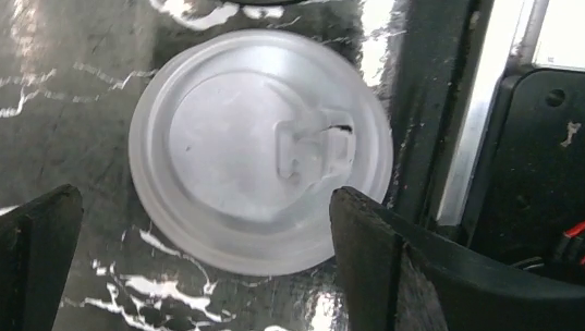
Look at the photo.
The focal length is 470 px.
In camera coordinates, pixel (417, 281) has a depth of 0.088 m.
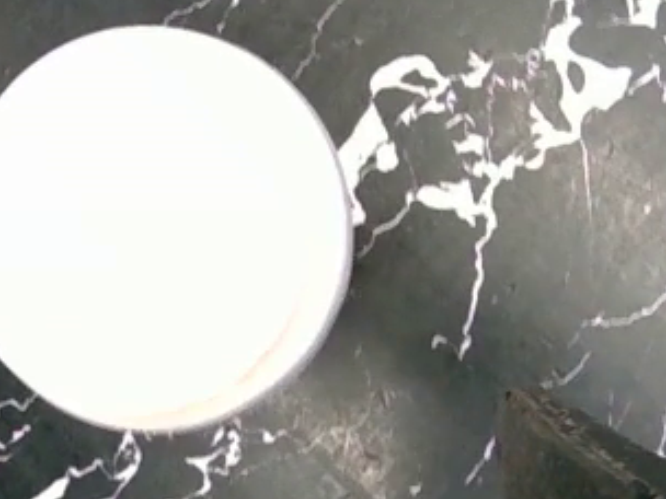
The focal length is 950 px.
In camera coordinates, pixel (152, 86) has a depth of 0.199 m.
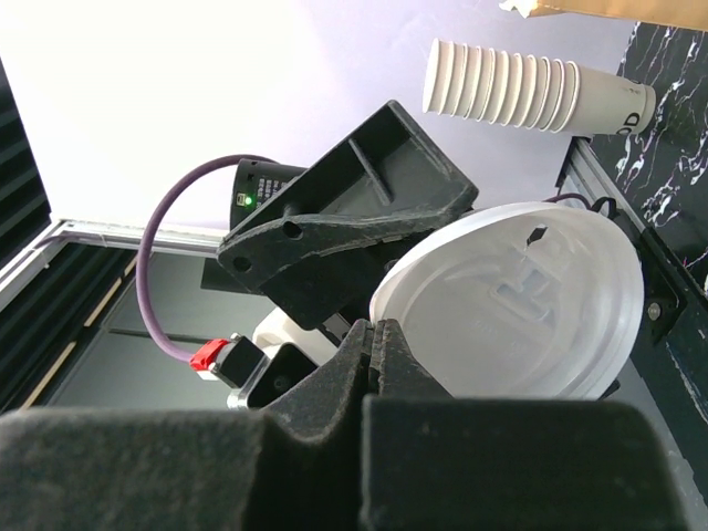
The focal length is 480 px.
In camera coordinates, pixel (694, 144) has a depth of 0.479 m.
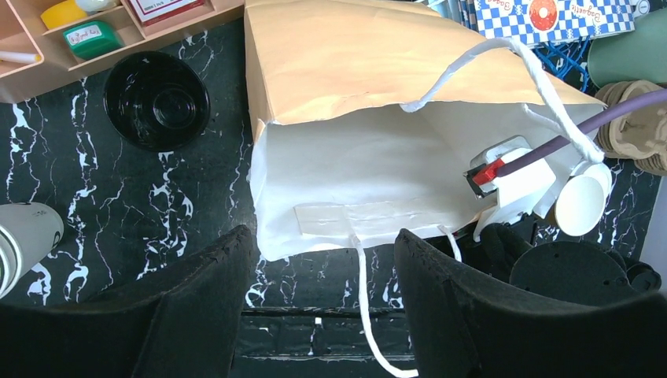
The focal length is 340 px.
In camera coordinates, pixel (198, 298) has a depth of 0.089 m.
